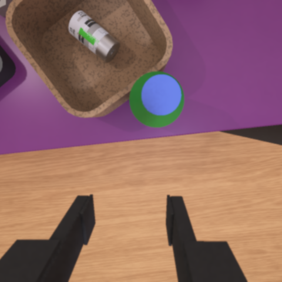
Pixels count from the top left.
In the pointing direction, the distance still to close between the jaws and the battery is 0.16 metres.
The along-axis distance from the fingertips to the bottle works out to 0.04 metres.
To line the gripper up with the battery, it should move 0.06 metres to the left and 0.14 metres up.
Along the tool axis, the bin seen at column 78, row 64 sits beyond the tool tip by 0.19 metres.
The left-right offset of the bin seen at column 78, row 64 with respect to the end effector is 0.09 metres to the left.
